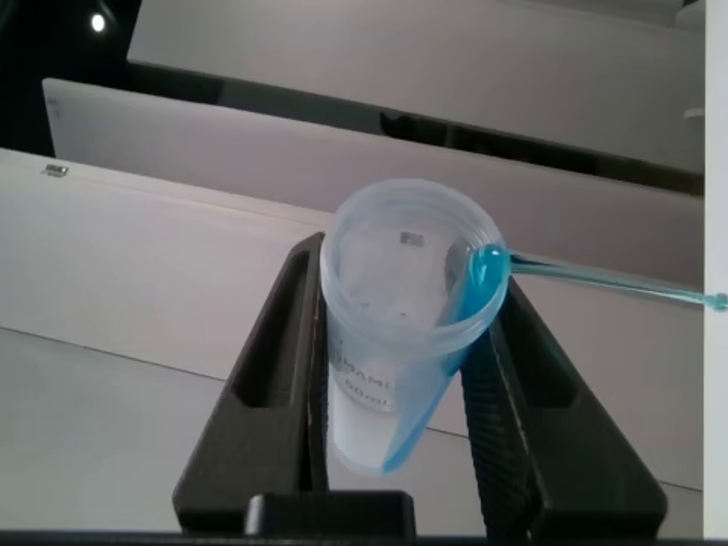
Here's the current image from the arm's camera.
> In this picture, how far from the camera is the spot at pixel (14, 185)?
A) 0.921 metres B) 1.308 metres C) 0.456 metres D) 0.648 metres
A
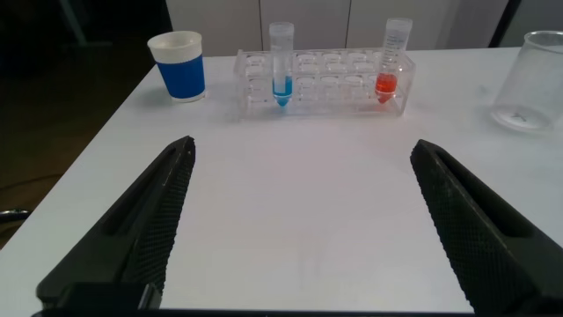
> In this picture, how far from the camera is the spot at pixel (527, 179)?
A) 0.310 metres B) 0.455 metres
A
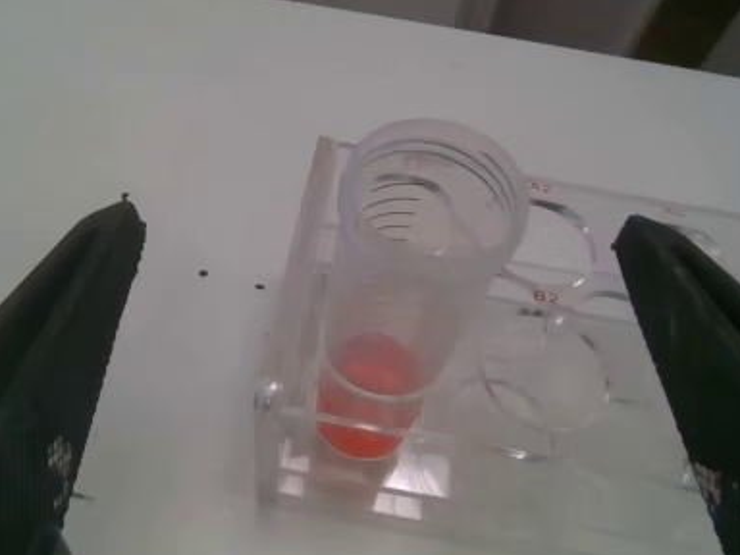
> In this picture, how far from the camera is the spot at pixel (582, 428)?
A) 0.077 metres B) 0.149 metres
B
